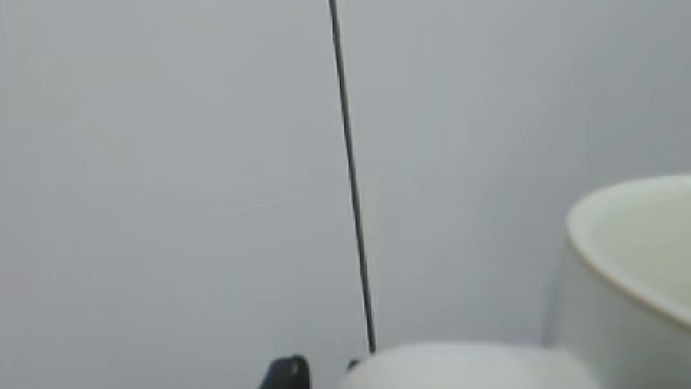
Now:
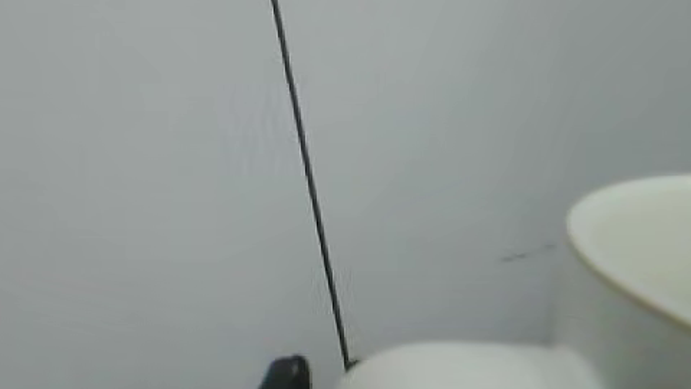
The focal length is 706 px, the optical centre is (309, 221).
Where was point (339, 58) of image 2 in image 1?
[391, 139]
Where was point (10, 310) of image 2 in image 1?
[31, 376]
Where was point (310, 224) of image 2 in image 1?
[350, 307]
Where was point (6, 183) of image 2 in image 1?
[43, 242]
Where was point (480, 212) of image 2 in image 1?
[528, 308]
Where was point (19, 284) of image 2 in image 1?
[43, 349]
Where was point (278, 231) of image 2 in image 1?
[316, 312]
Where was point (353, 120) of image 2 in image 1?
[401, 202]
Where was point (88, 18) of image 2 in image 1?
[145, 82]
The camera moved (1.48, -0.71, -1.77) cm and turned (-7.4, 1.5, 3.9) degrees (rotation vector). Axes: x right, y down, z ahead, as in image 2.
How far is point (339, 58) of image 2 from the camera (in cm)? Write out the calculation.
In image 1: (391, 139)
Lens distortion: small
Corrected for the turn = (391, 139) rotated by (7.4, -1.5, -3.9) degrees = (365, 40)
Parallax in x = 365 − 339 = 26 px
Pixels from centre = 365 − 309 = 56 px
Depth = (focal length × move right − pixels from centre × move ahead) / parallax = (706 × 1.48 − 56 × (-1.77)) / 26 = (1044.88 − (-99.12)) / 26 = 1144 / 26 = 44.0 cm
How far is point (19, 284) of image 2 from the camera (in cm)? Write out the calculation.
In image 1: (43, 349)
Lens distortion: small
Corrected for the turn = (43, 349) rotated by (7.4, -1.5, -3.9) degrees = (32, 276)
Parallax in x = 32 − 19 = 13 px
Pixels from centre = 32 − 309 = -277 px
Depth = (focal length × move right − pixels from centre × move ahead) / parallax = (706 × 1.48 − (-277) × (-1.77)) / 13 = (1044.88 − 490.29) / 13 = 554.59 / 13 = 42.7 cm
